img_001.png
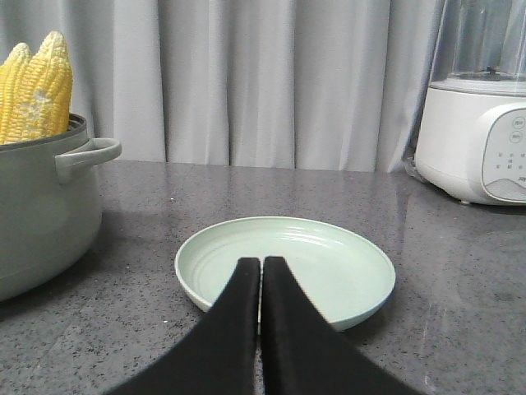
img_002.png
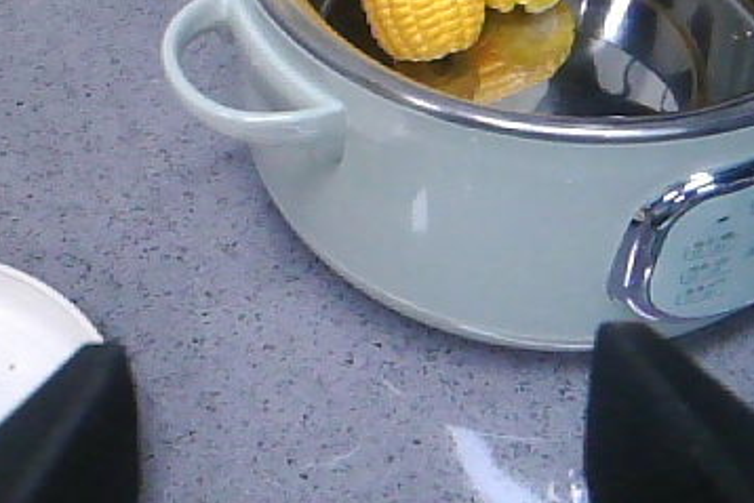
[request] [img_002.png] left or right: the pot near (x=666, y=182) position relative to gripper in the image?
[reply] Right
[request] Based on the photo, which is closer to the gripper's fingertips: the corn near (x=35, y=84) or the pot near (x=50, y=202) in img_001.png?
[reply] The pot
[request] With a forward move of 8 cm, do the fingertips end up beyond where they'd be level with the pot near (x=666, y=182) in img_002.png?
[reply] No
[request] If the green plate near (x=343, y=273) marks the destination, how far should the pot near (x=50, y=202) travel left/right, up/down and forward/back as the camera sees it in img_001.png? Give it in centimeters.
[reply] Right: 25 cm, then down: 7 cm, then forward: 6 cm
